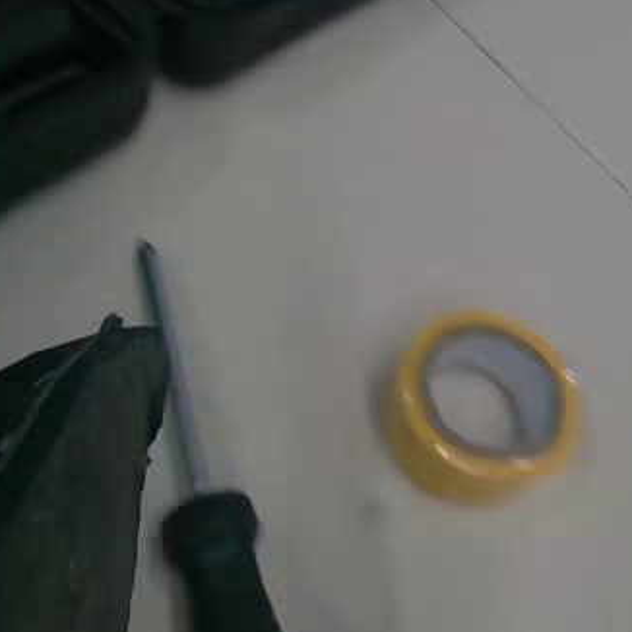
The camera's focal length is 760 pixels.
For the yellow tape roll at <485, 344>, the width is 4.6 centimetres.
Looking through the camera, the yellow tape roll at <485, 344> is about 19.6 centimetres away.
